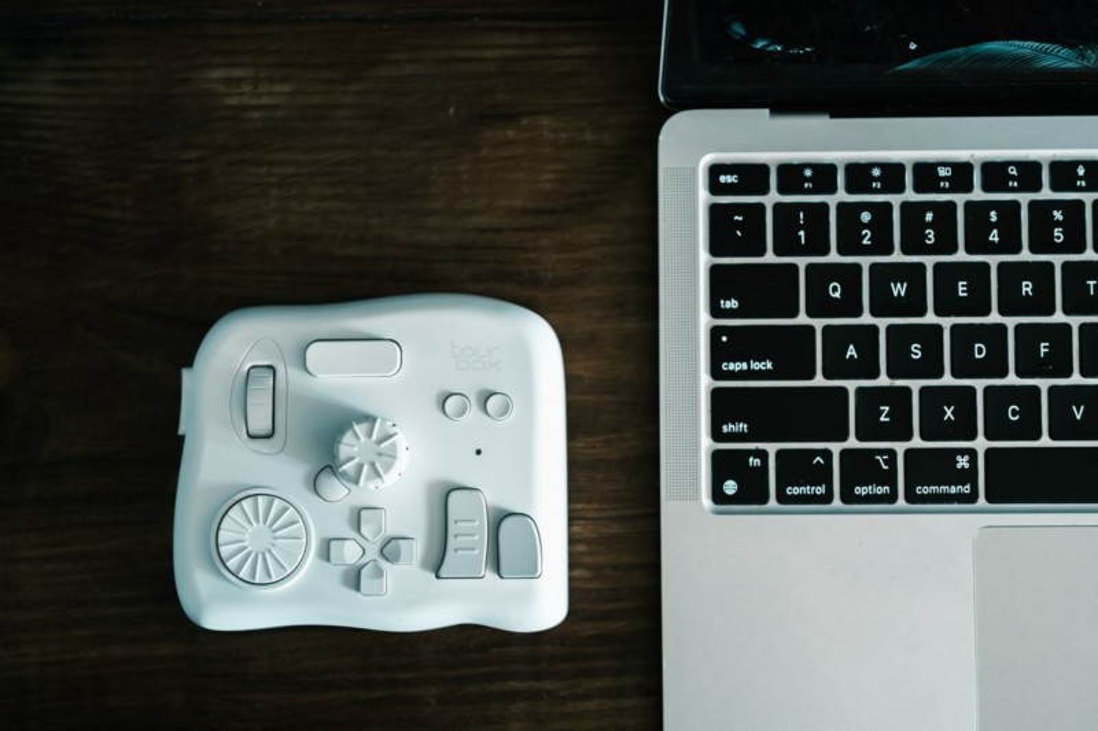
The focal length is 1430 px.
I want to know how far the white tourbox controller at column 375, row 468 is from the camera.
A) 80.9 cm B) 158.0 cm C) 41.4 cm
C
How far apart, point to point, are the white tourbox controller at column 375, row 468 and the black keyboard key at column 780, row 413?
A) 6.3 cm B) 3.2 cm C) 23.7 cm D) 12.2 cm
D
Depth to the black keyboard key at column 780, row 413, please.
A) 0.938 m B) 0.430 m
B
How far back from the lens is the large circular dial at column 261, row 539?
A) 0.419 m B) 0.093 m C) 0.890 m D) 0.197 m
A
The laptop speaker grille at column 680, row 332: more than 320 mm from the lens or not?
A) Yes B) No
A
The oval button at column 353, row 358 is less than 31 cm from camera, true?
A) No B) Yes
A
